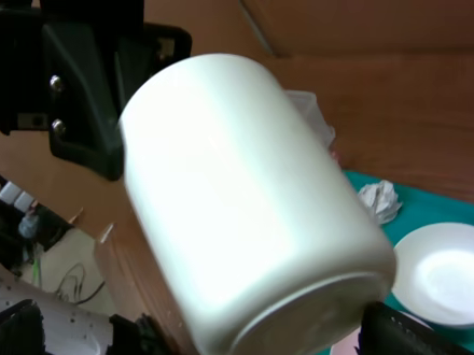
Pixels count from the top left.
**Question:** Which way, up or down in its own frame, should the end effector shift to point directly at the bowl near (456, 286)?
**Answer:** down

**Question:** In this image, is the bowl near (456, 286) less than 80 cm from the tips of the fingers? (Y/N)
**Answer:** Y

